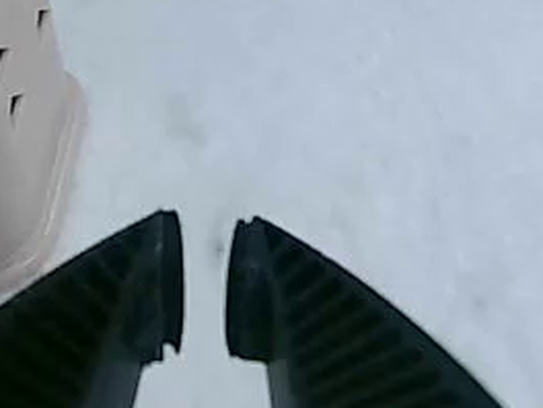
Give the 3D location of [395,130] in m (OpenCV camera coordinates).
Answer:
(0.035, -0.021, 0.264)

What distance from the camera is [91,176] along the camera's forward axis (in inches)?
10.00

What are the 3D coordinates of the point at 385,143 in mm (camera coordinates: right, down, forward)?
(32, -17, 261)

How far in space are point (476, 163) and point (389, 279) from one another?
1.76 inches

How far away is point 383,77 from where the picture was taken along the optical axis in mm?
275

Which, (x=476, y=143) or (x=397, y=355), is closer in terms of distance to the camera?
(x=397, y=355)

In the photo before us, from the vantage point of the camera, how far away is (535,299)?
0.237 meters

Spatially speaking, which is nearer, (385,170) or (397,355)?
(397,355)

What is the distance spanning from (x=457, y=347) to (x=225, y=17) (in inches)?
4.85

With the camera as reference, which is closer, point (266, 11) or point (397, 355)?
point (397, 355)

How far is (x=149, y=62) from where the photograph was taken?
0.276 meters

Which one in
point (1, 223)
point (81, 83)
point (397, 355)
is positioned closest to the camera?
point (397, 355)

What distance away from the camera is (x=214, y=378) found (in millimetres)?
224

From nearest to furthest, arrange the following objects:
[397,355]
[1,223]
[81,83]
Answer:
[397,355]
[1,223]
[81,83]

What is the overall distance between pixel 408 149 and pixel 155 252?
0.142m

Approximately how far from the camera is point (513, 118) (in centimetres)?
26.7

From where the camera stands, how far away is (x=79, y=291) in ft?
0.393

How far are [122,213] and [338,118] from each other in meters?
0.068

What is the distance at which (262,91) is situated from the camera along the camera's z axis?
0.271m

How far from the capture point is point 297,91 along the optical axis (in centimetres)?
27.1

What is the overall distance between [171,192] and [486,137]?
0.090 meters

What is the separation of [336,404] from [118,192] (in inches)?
6.23

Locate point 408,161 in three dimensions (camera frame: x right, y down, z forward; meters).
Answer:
(0.038, -0.012, 0.258)
